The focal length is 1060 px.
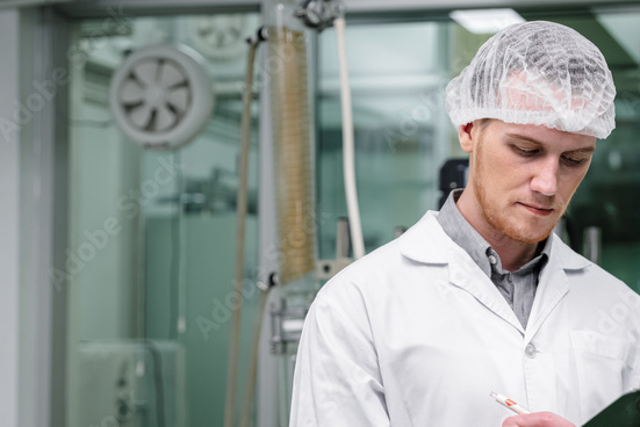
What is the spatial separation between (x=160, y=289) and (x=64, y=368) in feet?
1.35

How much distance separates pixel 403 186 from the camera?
3.08 m

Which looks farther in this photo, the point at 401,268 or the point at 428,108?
the point at 428,108

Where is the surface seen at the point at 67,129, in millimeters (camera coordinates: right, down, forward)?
(-782, -260, 3358)

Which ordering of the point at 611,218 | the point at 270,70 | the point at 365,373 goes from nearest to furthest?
the point at 365,373, the point at 270,70, the point at 611,218

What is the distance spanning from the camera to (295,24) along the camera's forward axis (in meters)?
2.55

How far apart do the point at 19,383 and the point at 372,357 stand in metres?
2.09

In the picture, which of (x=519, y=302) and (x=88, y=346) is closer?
(x=519, y=302)

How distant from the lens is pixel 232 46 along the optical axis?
3234 millimetres

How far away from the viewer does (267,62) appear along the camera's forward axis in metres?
2.49

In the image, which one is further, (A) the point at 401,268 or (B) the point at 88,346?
(B) the point at 88,346

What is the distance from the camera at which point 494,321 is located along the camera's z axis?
1.39 m

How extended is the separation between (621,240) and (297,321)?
1.10 metres

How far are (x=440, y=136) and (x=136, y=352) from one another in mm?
1126

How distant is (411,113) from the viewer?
10.2 feet

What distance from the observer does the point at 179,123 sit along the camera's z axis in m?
2.96

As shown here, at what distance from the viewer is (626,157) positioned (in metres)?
2.94

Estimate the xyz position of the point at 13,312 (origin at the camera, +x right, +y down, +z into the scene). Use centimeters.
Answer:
(-90, 29, 315)

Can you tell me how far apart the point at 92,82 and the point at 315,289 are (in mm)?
1350

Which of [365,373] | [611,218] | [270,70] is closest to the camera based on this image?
[365,373]

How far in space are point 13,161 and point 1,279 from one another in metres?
0.35

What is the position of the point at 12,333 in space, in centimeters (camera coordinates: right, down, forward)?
(-91, 36, 316)

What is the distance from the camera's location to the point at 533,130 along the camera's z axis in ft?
4.40
